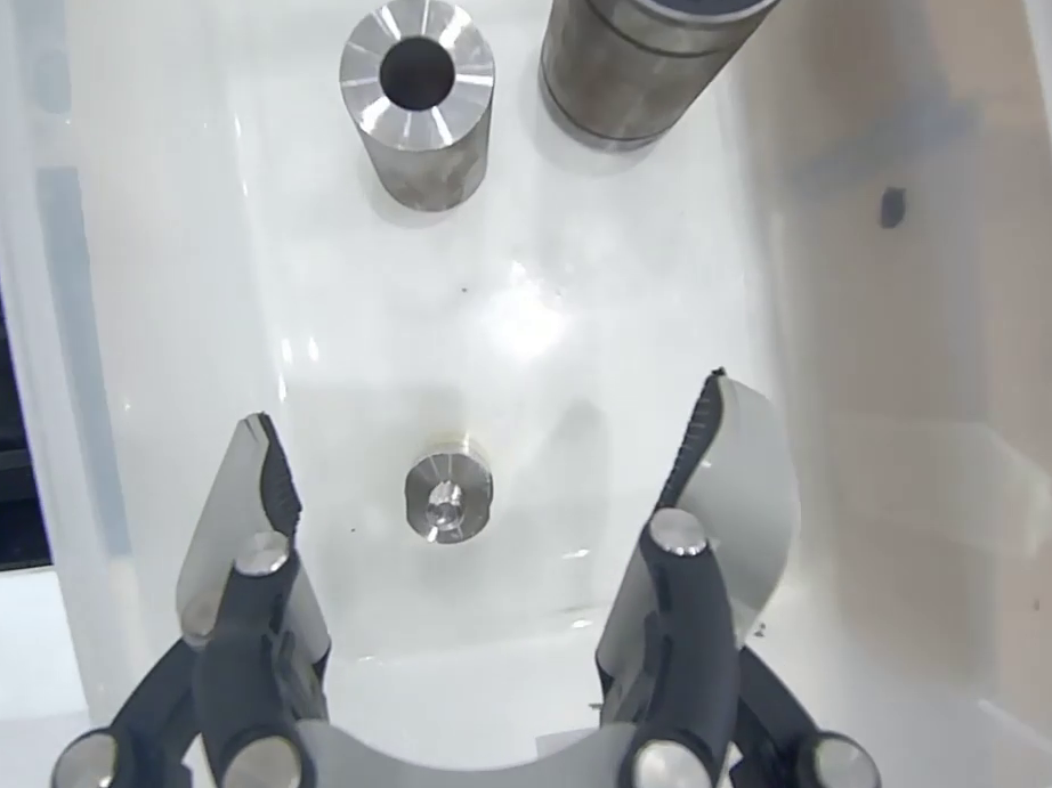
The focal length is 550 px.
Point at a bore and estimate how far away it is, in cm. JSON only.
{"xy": [418, 72], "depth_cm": 13.5}
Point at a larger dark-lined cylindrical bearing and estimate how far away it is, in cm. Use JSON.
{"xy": [668, 0], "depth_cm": 11.0}
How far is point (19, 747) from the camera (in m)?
0.454
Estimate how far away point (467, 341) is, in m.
0.184
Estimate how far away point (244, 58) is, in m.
0.175
